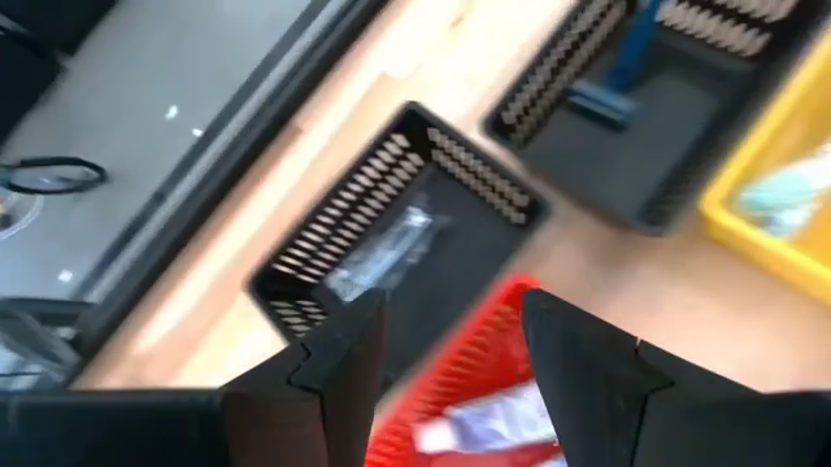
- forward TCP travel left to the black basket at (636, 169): 0.166 meters
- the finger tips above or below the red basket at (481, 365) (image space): above
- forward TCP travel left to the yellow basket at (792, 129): 0.124 meters
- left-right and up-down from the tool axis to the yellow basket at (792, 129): right 0.181 meters; up 0.035 meters
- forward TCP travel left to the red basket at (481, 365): 0.114 meters
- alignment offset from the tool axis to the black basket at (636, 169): right 0.126 meters; up 0.006 meters
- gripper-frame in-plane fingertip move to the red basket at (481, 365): right 0.027 meters; down 0.102 meters
